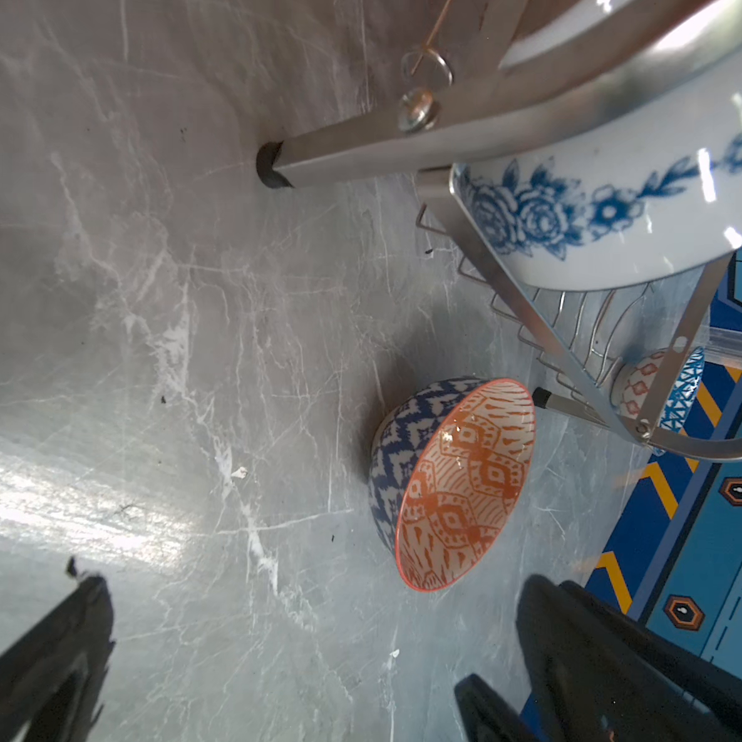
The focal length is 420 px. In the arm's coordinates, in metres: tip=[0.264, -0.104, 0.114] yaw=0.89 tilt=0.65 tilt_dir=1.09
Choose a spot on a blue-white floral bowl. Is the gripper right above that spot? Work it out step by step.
Blue-white floral bowl: at (615, 207)
Spot straight below the gripper: (161, 420)
Gap right in the picture ≈ 0.087 m
Gap up in the picture ≈ 0.078 m
Picture right, in the arm's axes = (cos(yaw), sin(yaw)) = (cos(0.89), sin(0.89)) = (0.629, 0.777)
Picture up, in the arm's axes = (-sin(yaw), cos(yaw)) = (-0.777, 0.629)
Move = gap right × picture right + gap up × picture up = 0.087 × (0.629, 0.777) + 0.078 × (-0.777, 0.629) = (-0.006, 0.117) m
New position = tip + move = (0.264, -0.104) + (-0.006, 0.117) = (0.258, 0.013) m
Length of the move = √((-0.006)² + 0.117²) = 0.117 m
Lined up (within 0.02 m)? 0.117 ≥ 0.02, so no
